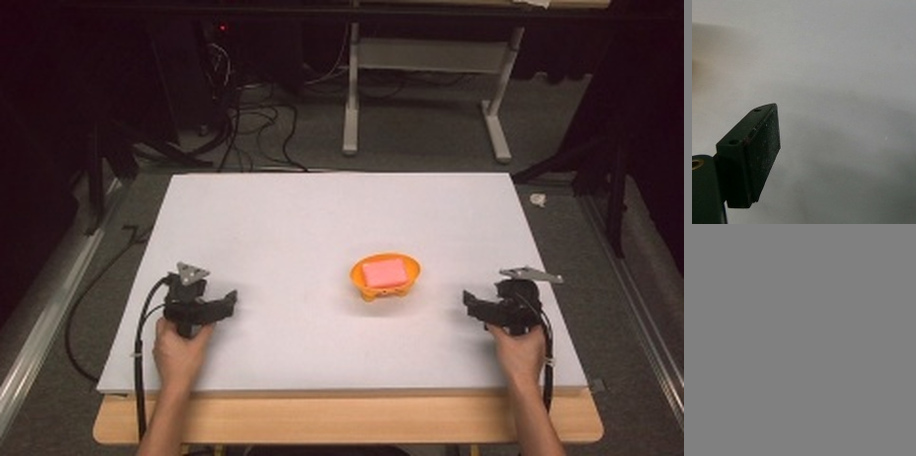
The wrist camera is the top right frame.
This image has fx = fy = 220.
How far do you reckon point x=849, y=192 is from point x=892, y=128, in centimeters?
4.4
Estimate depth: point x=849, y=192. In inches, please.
4.3
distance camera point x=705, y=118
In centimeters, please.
15.2
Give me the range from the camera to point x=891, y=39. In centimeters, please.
15.3
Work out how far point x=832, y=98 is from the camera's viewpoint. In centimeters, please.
13.9
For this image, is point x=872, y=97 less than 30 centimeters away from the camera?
yep
